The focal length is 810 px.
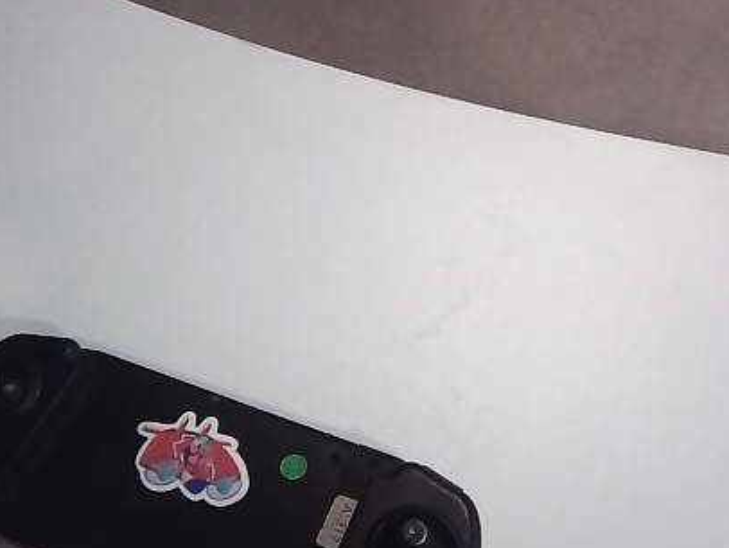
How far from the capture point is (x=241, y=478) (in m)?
0.29

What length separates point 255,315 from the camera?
1.177 ft

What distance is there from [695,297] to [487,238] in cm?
8.9

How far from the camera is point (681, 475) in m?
0.30

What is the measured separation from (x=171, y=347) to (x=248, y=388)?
0.138ft

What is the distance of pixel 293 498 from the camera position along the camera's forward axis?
0.29 metres

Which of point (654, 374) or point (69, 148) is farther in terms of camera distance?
point (69, 148)

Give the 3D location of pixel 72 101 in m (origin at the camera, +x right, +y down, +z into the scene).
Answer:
(-0.155, -0.091, 0.440)

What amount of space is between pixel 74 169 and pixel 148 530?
8.12 inches

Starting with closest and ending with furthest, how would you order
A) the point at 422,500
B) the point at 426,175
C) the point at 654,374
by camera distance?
the point at 422,500 → the point at 654,374 → the point at 426,175

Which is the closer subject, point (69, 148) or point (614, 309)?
point (614, 309)

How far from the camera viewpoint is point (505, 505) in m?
0.30

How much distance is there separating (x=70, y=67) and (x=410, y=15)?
115.5cm

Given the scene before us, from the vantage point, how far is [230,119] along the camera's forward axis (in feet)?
1.38

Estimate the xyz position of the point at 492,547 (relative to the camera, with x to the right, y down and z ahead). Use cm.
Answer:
(4.7, 10.0, 29.6)

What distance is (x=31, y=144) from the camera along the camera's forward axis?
0.43m

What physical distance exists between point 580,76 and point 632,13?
16.5 centimetres

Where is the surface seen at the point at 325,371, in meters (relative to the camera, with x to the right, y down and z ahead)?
(-0.016, 0.041, 0.340)

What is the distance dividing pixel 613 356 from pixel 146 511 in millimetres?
190

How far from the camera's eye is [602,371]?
1.071 feet

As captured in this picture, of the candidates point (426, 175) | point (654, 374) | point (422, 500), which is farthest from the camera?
point (426, 175)

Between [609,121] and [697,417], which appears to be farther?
[609,121]

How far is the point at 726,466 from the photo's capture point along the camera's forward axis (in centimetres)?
30.2
